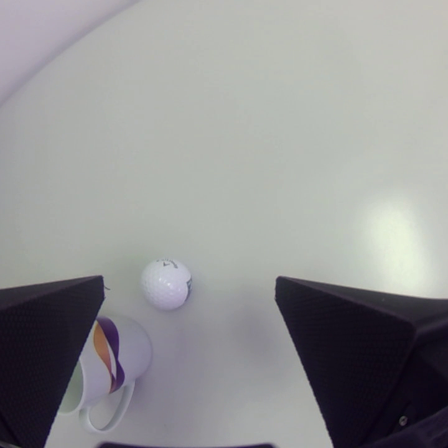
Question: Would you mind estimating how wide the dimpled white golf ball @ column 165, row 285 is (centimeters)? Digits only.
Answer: 4.1

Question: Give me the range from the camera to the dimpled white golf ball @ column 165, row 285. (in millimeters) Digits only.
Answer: 216

